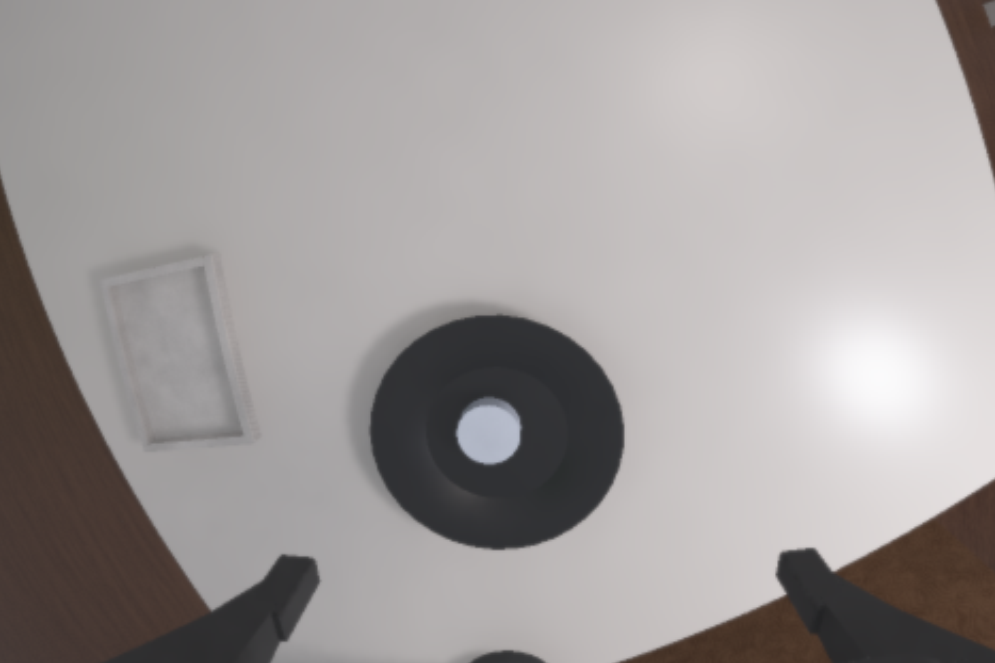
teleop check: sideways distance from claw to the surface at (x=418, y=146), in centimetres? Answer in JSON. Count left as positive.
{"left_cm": 8.7}
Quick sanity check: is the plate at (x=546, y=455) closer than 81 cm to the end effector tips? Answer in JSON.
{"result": true}
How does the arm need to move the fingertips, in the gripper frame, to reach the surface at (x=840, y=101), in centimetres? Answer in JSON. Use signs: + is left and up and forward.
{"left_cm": -22.3, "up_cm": 16.0, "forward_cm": 32.2}
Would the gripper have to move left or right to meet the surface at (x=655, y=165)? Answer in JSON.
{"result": "right"}
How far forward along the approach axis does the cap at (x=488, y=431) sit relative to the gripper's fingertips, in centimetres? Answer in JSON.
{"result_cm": 30.0}
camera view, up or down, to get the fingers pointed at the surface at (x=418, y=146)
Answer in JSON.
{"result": "up"}
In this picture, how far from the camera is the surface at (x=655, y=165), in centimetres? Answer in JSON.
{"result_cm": 41.1}
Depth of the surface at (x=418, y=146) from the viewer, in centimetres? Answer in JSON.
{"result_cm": 40.3}
